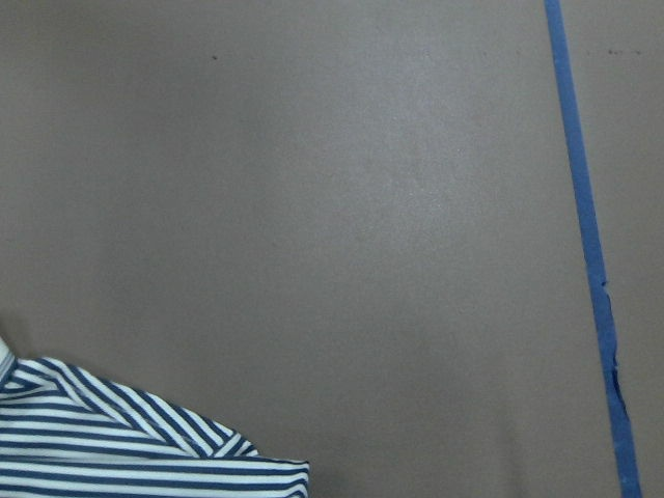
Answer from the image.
Q1. Estimate the camera's range to the surface at <445, 201>. Use centimetres.
A1. 27.3cm

Q2. what is distance of the surface at <467, 25> to the camera
Use centimetres.
A2. 30.7cm

Q3. In terms of depth, which comes first from the camera: the surface at <452, 90> or the surface at <92, 433>?
A3. the surface at <92, 433>

Q4. Kindly provide the distance between the surface at <445, 201> and the surface at <452, 90>. Use centimetres.
A4. 7.3cm

Q5. dist the surface at <467, 25> to the surface at <129, 320> (centimetres)?
A5. 27.1cm

Q6. What distance is the surface at <362, 404> from the camera at (centimetres)?
A6. 24.2cm

